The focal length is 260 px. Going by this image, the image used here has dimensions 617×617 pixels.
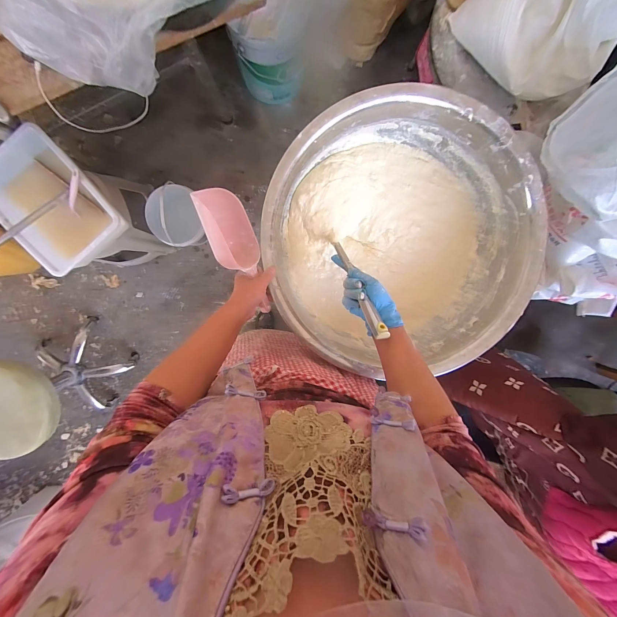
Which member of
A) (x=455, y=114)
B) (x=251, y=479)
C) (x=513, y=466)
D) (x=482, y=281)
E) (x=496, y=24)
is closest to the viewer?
(x=251, y=479)

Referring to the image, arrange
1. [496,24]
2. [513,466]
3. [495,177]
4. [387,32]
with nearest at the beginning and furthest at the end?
1. [495,177]
2. [496,24]
3. [513,466]
4. [387,32]

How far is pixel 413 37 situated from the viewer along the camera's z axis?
1.17 metres

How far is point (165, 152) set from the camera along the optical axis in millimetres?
1144

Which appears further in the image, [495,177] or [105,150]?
[105,150]

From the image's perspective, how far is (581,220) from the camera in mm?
739

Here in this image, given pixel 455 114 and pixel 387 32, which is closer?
pixel 455 114

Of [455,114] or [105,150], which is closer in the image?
[455,114]

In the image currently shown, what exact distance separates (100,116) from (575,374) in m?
2.55

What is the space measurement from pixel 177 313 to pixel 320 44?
1260 millimetres

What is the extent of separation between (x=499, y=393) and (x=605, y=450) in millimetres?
187

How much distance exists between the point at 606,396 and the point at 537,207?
0.98 meters

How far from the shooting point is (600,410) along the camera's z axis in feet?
3.35

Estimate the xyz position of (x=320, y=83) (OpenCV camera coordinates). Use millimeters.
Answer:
(53, -972, 1139)

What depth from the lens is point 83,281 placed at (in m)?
1.22

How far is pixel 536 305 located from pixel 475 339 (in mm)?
1108

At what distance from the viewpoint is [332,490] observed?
0.626 ft

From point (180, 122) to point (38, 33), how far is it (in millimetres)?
673

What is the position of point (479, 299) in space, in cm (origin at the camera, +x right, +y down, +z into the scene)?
(40.5, -2.2, 62.4)

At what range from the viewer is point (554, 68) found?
70.1 cm

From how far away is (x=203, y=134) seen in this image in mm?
1135

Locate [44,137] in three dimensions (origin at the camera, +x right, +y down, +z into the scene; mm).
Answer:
(-744, -482, 744)

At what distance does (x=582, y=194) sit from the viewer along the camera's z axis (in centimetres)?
61.3
